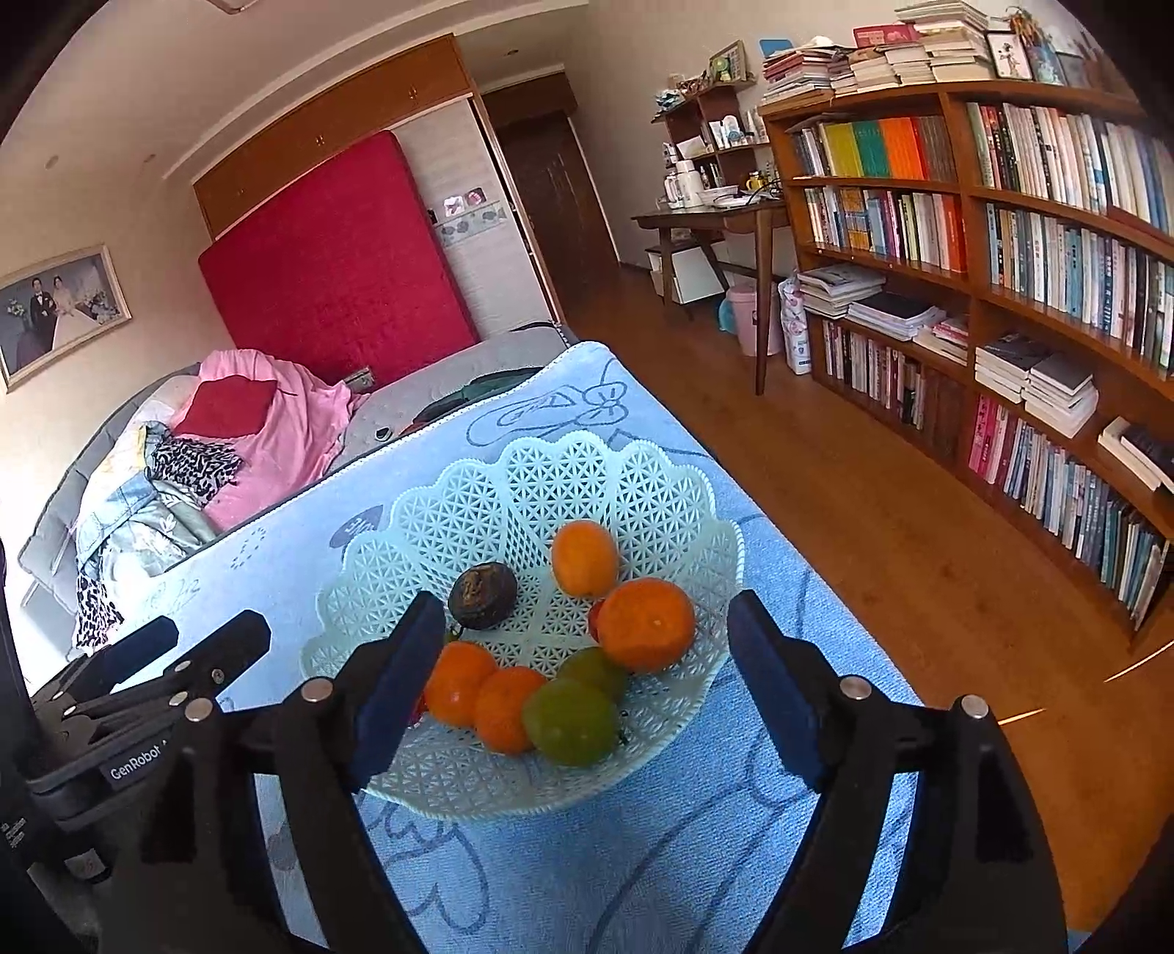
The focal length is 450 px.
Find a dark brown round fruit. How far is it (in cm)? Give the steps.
Position in the image: (483, 597)
Endpoints: (469, 568), (498, 625)
Apparent span = √((498 − 469)² + (625 − 568)²) = 64 px
Physical span ≈ 3.4 cm
Distance = focal length × physical span ÷ apparent span = 450 × 3.4 ÷ 64 = 23.9 cm
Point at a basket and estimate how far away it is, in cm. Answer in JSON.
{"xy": [503, 511], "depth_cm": 27.8}
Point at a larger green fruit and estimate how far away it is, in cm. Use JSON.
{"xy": [572, 723], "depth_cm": 13.7}
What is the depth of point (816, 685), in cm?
7.1
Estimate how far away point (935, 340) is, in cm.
94.7
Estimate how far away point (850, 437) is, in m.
1.327
